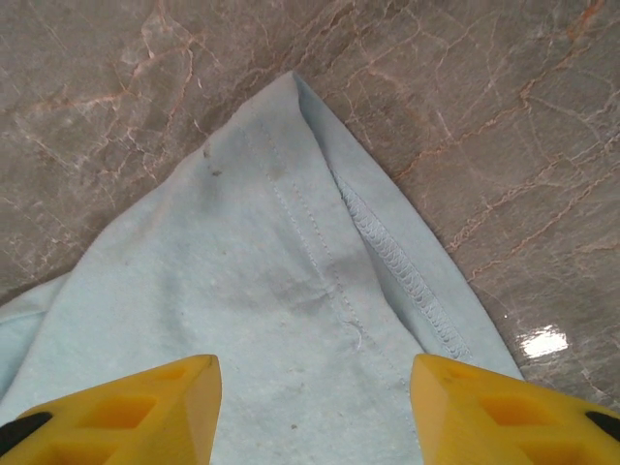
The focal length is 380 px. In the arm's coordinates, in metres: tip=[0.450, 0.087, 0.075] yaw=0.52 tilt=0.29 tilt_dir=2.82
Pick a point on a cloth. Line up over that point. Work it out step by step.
Cloth: pixel (278, 257)
Going straight down, the gripper lands at: (343, 287)
Offset right in the picture: about -0.025 m
Offset up in the picture: about 0.011 m
Picture right, in the arm's axes = (cos(yaw), sin(yaw)) = (cos(0.52), sin(0.52)) = (0.868, 0.497)
Picture up, in the arm's axes = (-sin(yaw), cos(yaw)) = (-0.497, 0.868)
Move = offset right * picture right + offset up * picture up = -0.025 * (0.868, 0.497) + 0.011 * (-0.497, 0.868) = (-0.027, -0.003) m
Goal = tip + move = (0.450, 0.087) + (-0.027, -0.003) = (0.423, 0.084) m
Distance to move = sqrt((-0.027)^2 + (-0.003)^2) = 0.027 m
Lined up before moving (within 0.02 m)? 0.027 >= 0.02, so no
